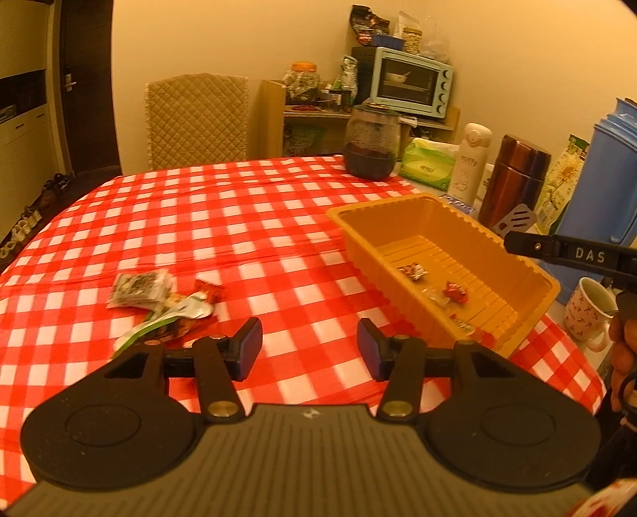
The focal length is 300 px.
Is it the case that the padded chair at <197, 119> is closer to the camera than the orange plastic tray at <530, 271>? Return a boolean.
false
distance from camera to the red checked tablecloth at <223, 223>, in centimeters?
45.3 cm
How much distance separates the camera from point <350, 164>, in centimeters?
64.3 cm
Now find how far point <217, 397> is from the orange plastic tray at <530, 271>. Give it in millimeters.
410 mm
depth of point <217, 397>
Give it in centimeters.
6.4 cm
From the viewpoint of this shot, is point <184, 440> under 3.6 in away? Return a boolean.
true
